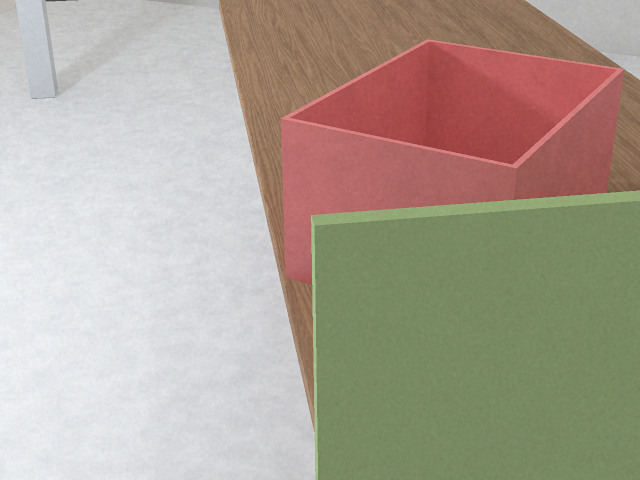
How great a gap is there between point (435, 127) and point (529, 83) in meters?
0.174

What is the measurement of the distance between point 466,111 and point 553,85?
0.476ft

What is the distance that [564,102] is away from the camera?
1359 millimetres

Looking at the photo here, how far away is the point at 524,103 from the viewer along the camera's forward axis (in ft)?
4.568

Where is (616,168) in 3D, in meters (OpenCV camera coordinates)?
(0.485, -0.117, 1.550)

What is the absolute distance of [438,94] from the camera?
4.797 ft

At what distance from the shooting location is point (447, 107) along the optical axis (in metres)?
1.463

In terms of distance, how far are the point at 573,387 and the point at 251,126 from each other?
3.203ft

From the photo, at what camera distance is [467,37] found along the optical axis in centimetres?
225.1

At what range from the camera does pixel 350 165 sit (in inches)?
43.91

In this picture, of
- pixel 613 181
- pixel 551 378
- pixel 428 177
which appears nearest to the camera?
pixel 551 378

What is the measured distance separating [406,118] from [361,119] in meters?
0.145

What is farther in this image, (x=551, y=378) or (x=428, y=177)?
(x=428, y=177)

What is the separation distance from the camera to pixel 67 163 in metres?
3.407

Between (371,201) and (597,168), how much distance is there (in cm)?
37.4

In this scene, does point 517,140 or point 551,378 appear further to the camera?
point 517,140

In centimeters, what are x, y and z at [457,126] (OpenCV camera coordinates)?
(21.3, -17.6, 146.7)

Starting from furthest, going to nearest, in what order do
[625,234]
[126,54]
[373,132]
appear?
[126,54]
[373,132]
[625,234]

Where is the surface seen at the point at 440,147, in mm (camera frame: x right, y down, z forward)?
(190, -146, 1498)

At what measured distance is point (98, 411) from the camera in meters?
2.131

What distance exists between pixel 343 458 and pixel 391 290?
7.33 inches

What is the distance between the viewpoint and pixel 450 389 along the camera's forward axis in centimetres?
88.3

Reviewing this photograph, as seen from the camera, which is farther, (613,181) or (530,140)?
(613,181)
